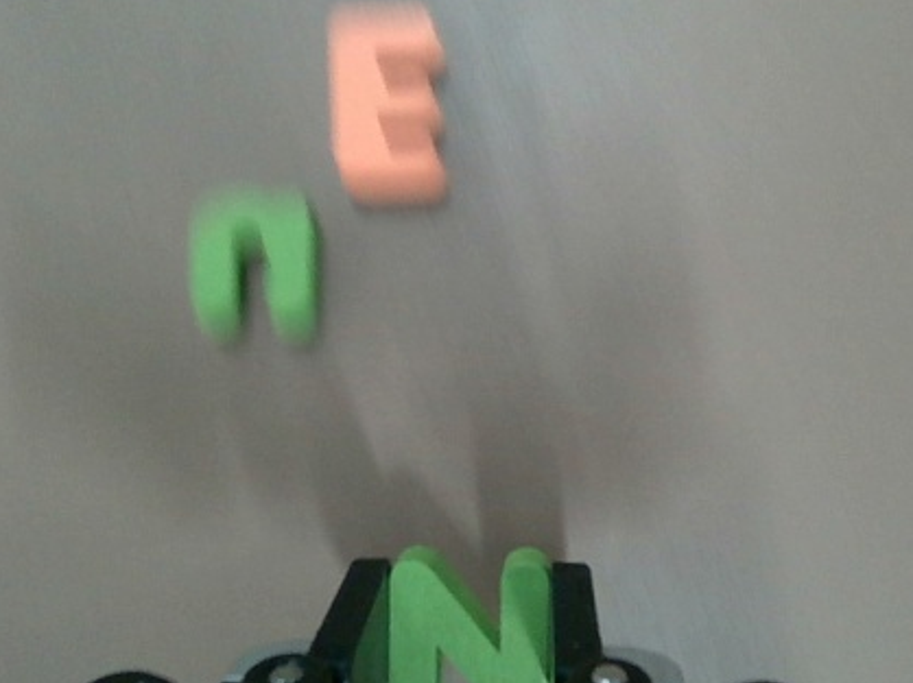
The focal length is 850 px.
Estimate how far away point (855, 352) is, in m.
0.169
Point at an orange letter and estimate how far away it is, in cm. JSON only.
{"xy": [387, 51], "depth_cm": 15.7}
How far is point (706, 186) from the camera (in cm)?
16.7
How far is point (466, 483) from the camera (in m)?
0.169
